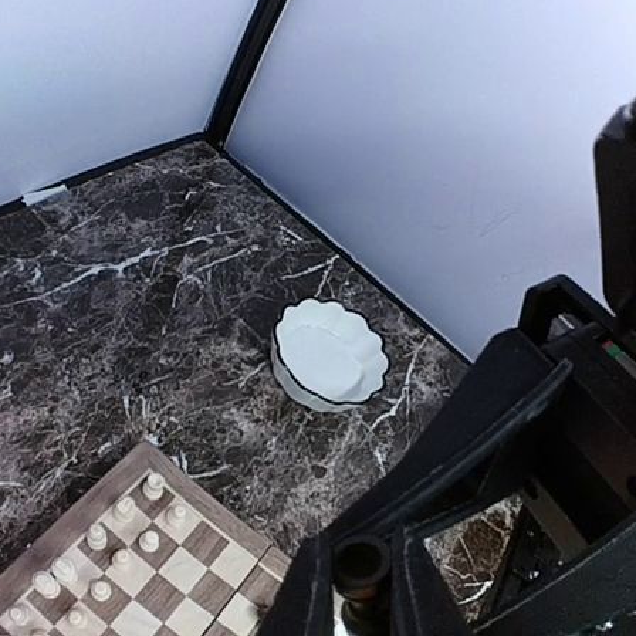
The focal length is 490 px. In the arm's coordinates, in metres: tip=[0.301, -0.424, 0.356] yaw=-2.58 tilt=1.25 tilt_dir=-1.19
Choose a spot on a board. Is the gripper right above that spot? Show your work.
Board: pixel (210, 579)
Going straight down, the gripper lands at: (362, 555)
Offset right in the image: about 0.029 m (measured parallel to the ground, though from here the point appears left of the landing spot)
Offset up in the image: about 0.049 m (measured parallel to the ground, though from here the point appears below the landing spot)
Image right, in the arm's axes = (cos(yaw), sin(yaw)) = (cos(-2.58), sin(-2.58)) = (-0.846, -0.533)
Image up, in the arm's axes = (-sin(yaw), cos(yaw)) = (0.533, -0.846)
Move = offset right * image right + offset up * image up = 0.029 * (-0.846, -0.533) + 0.049 * (0.533, -0.846) = (0.002, -0.057) m
Goal = tip + move = (0.301, -0.424) + (0.002, -0.057) = (0.303, -0.481) m
Length of the move = sqrt(0.002^2 + (-0.057)^2) = 0.057 m
Lined up (within 0.02 m)? 0.057 >= 0.02, so no
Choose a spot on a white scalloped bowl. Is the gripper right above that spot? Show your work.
White scalloped bowl: pixel (330, 362)
Going straight down, the gripper lands at: (362, 555)
Offset right in the image: about 0.126 m (measured parallel to the ground, though from here the point appears left of the landing spot)
Offset up in the image: about 0.301 m
Image right, in the arm's axes = (cos(yaw), sin(yaw)) = (cos(-2.58), sin(-2.58)) = (-0.846, -0.533)
Image up, in the arm's axes = (-sin(yaw), cos(yaw)) = (0.533, -0.846)
Move = offset right * image right + offset up * image up = 0.126 * (-0.846, -0.533) + 0.301 * (0.533, -0.846) = (0.054, -0.322) m
Goal = tip + move = (0.301, -0.424) + (0.054, -0.322) = (0.355, -0.746) m
Length of the move = sqrt(0.054^2 + (-0.322)^2) = 0.326 m
Lined up (within 0.02 m)? 0.326 >= 0.02, so no
